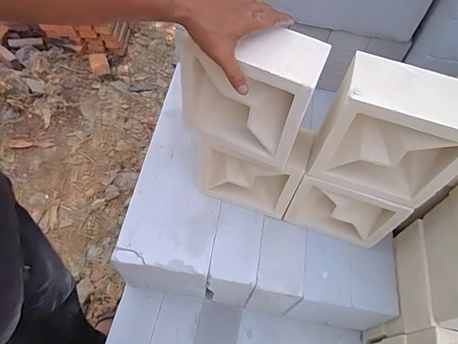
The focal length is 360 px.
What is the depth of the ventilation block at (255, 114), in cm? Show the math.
Edges: (177, 48), (331, 48)
Real size ≈ 24.6 cm
Apparent size = 331 - 177 = 154 px
Distance = focal length · real size / apparent size = 360 · 24.6 / 154 = 57.5 cm
